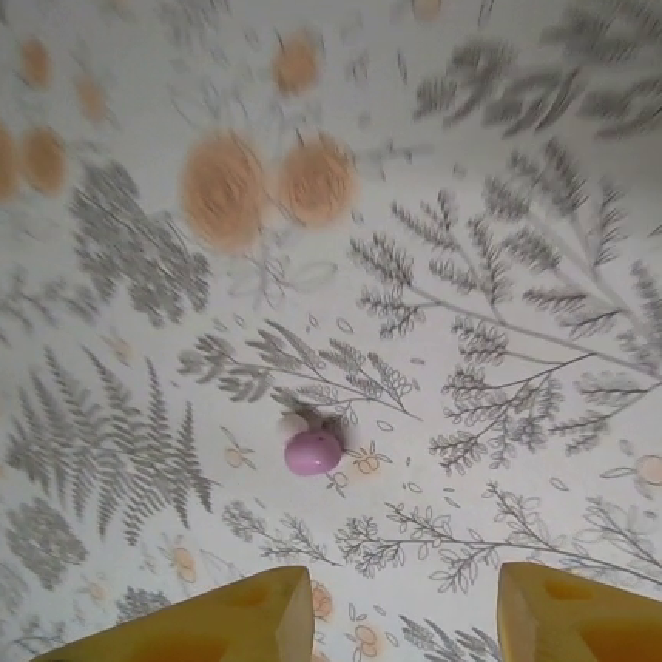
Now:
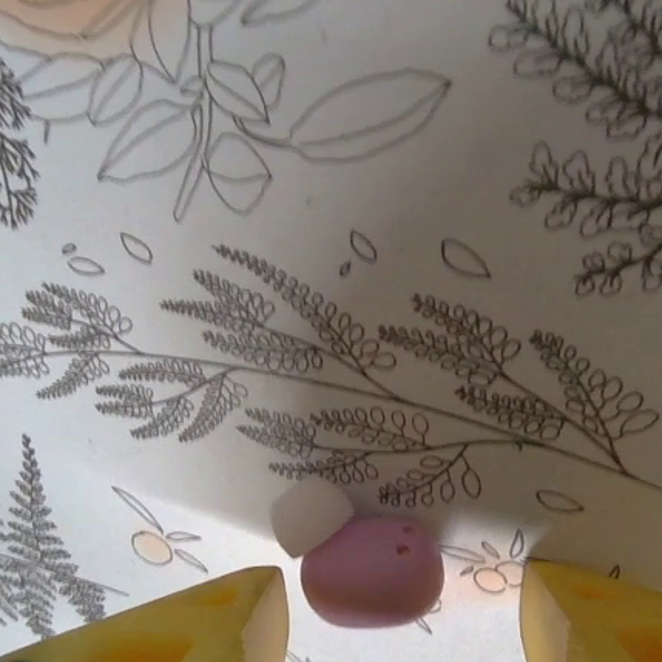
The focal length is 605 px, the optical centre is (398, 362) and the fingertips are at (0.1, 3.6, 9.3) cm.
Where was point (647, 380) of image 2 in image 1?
[406, 371]
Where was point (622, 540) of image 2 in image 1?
[409, 444]
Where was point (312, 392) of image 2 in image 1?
[297, 379]
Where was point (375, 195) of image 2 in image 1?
[316, 302]
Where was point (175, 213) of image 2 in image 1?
[253, 307]
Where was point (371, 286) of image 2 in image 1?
[315, 335]
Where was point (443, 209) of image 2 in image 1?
[337, 307]
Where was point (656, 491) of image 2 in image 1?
[417, 419]
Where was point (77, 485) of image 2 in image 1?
[207, 425]
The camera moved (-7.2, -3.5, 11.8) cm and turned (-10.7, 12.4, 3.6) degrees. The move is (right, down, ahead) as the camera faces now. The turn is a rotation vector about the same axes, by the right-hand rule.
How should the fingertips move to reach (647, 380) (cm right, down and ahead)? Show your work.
Same point in image 1: (406, 371)
Lens distortion: small
Corrected for the turn = (406, 371) rotated by (10.7, -12.4, -3.6) degrees = (269, 259)
Parallax in x = 269 − 647 = -378 px
Pixels from centre = 269 − 398 = -129 px
Depth = (focal length × move right − pixels from centre × move ahead) ÷ parallax = (605 × (-7.2) − (-129) × 11.8) ÷ (-378) = (-4356 − (-1522.2)) ÷ (-378) = -2833.8 ÷ (-378) = 7.5 cm
Right of the camera = (x − centre x) × depth ÷ focal length = (647 − 398) × 7.5 ÷ 605 = 3.1 cm
Down from the camera = (y − centre y) × depth ÷ focal length = (380 − 362) × 7.5 ÷ 605 = 0.2 cm
From the fingertips = (right, down, depth) − fingertips = (3.1, 0.2, 7.5) − (0.1, 3.6, 9.3) = (3.0, -3.4, -1.8) cm
Between the fingers? no
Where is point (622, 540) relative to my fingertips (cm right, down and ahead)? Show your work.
Same point in image 1: (409, 444)
Lens distortion: small
Corrected for the turn = (409, 444) rotated by (10.7, -12.4, -3.6) degrees = (278, 334)
Parallax in x = 278 − 622 = -344 px
Pixels from centre = 278 − 398 = -120 px
Depth = (focal length × move right − pixels from centre × move ahead) ÷ parallax = (605 × (-7.2) − (-120) × 11.8) ÷ (-344) = (-4356 − (-1416)) ÷ (-344) = -2940 ÷ (-344) = 8.5 cm
Right of the camera = (x − centre x) × depth ÷ focal length = (622 − 398) × 8.5 ÷ 605 = 3.1 cm
Down from the camera = (y − centre y) × depth ÷ focal length = (540 − 362) × 8.5 ÷ 605 = 2.5 cm
From the fingertips = (right, down, depth) − fingertips = (3.1, 2.5, 8.5) − (0.1, 3.6, 9.3) = (3.0, -1.1, -0.8) cm
Between the fingers? maybe
